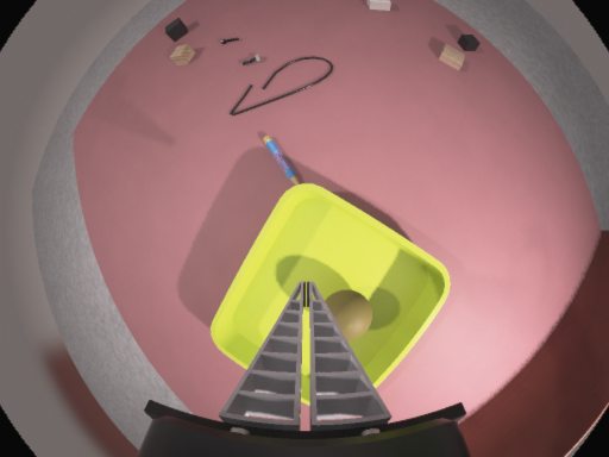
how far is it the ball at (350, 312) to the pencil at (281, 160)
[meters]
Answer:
0.188 m
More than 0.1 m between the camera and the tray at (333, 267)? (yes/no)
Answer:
yes
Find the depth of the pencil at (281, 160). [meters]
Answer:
0.256 m
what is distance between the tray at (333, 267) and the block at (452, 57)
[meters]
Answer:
0.369 m
